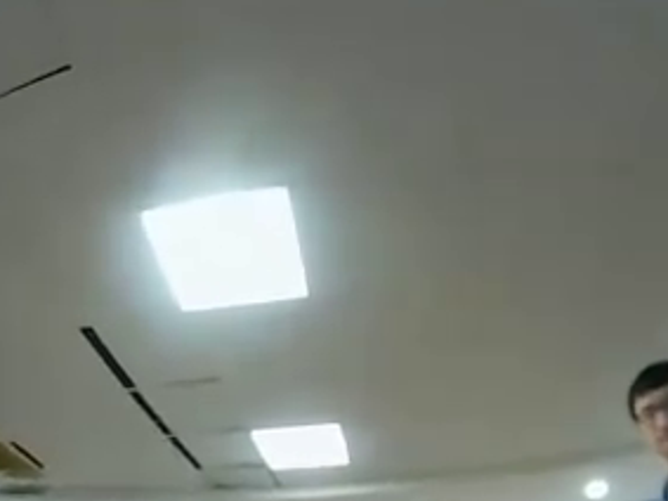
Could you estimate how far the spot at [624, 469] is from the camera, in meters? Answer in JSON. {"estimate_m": 3.71}
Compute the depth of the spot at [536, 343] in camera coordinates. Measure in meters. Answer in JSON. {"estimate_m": 2.55}
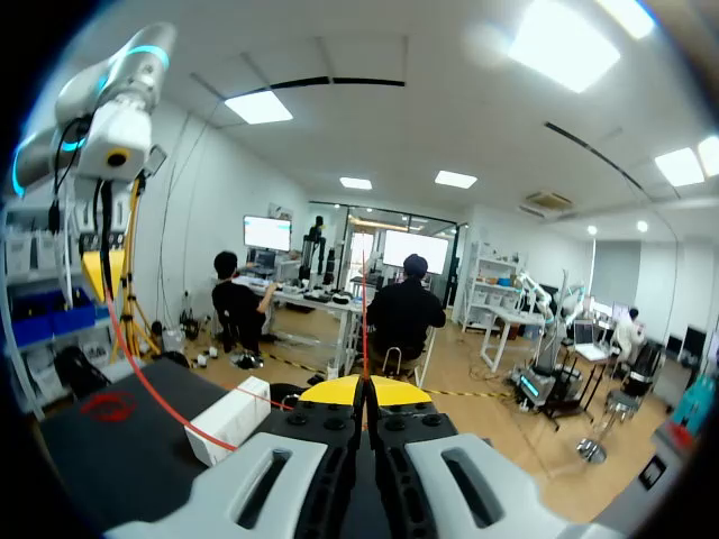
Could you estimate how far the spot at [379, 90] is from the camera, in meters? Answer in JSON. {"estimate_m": 1.57}
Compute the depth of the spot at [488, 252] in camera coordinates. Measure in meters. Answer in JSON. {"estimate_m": 4.21}
